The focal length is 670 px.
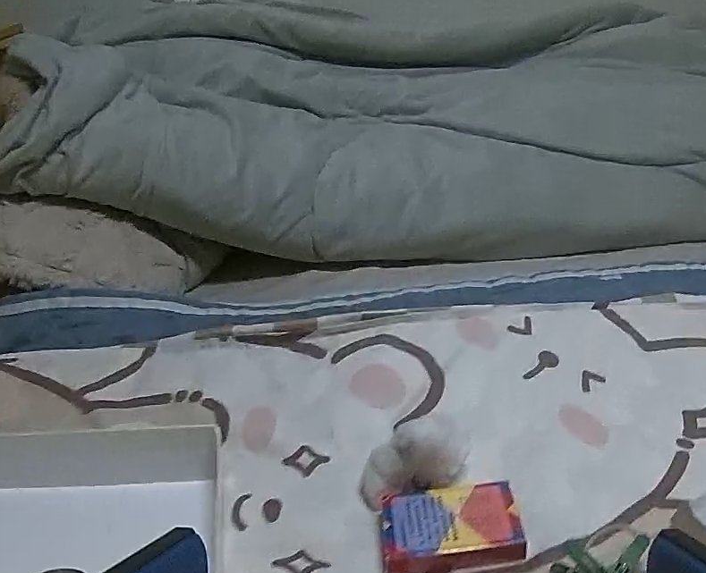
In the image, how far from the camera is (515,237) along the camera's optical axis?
2.562 ft

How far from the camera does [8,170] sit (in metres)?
0.660

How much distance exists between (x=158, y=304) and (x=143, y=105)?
25.6 centimetres

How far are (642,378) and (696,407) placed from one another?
5.5cm

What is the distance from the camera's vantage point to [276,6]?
1053 millimetres

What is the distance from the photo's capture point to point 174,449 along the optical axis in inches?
19.05

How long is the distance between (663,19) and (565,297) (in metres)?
0.756

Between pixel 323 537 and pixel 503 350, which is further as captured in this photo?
pixel 503 350

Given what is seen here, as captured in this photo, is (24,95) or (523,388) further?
(24,95)

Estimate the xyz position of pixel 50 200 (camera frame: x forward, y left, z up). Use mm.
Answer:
(706, 345, 106)

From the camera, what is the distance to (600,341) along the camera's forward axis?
57.6 centimetres

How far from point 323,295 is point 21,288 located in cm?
34.3

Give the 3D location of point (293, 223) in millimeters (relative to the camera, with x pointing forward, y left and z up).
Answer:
(773, 70, 73)

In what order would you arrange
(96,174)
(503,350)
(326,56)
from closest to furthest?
1. (503,350)
2. (96,174)
3. (326,56)

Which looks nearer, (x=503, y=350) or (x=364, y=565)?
(x=364, y=565)

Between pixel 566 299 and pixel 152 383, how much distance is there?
1.319 feet

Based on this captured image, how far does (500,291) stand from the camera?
671 millimetres

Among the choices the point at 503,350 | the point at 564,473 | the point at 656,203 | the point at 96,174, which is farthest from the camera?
the point at 656,203

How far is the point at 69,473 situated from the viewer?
48.0 centimetres

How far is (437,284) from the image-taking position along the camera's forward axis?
28.75 inches

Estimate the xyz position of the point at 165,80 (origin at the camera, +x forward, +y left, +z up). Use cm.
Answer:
(83.9, 25.2, 27.7)

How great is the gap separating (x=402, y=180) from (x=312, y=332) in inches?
10.45

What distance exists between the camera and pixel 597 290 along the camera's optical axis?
2.162 ft
